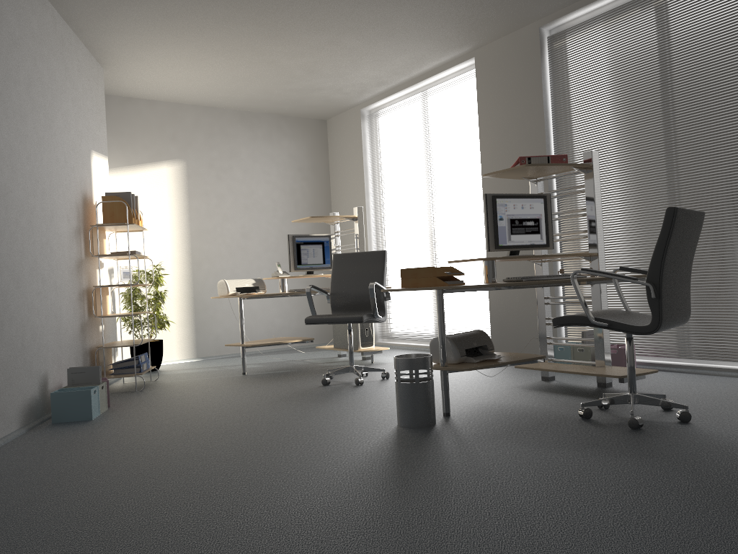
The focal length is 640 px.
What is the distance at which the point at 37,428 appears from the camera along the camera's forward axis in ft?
12.8

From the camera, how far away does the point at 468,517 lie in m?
2.06

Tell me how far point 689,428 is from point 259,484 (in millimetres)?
2022

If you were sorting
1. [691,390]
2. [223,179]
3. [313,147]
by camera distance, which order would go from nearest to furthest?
[691,390], [223,179], [313,147]

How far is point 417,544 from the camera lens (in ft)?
6.11

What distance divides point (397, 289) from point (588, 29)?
3.09m

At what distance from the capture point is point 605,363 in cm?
420

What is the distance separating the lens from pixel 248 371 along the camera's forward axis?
615 centimetres

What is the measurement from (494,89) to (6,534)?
17.4 feet

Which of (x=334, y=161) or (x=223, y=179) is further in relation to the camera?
(x=334, y=161)

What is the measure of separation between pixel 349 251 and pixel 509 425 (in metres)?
5.14

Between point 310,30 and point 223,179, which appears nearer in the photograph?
point 310,30

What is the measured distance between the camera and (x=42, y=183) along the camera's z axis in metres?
4.40

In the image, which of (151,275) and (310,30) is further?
(151,275)

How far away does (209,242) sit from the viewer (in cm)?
755

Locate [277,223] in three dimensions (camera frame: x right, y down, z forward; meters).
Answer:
(-1.15, -0.67, 8.07)

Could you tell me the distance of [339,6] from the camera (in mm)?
5089

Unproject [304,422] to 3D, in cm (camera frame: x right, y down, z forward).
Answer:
(-37, 83, 366)

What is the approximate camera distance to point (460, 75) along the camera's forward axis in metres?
6.54

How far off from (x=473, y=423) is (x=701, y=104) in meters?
2.92

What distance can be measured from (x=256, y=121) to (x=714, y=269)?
550 cm

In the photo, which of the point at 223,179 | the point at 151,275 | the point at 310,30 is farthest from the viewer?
the point at 223,179

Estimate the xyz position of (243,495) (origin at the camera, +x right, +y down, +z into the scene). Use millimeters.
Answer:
(-474, 822, 2410)
